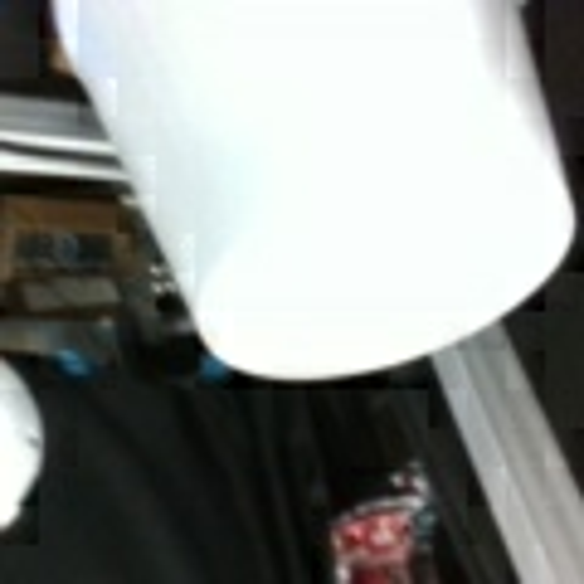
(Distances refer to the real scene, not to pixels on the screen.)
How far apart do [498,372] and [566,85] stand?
0.253m

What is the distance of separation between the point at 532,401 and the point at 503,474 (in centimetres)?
6.6

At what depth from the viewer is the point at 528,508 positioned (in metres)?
0.439

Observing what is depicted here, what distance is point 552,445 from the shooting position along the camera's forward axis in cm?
47.5

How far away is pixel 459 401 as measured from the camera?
476 millimetres

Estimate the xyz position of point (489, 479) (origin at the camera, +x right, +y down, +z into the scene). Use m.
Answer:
(0.105, 0.100, 0.450)

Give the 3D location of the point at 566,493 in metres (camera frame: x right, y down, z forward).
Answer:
(0.153, 0.109, 0.454)

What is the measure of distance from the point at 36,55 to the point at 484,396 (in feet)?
4.252

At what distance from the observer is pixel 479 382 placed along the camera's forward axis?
1.575ft

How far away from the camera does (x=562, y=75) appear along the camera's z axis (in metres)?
0.583

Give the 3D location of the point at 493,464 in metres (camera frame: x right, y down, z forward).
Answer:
(0.108, 0.091, 0.451)

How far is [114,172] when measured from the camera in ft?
2.445

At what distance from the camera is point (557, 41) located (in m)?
0.561

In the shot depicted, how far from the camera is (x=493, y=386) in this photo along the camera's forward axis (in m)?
0.483

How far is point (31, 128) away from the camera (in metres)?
0.725
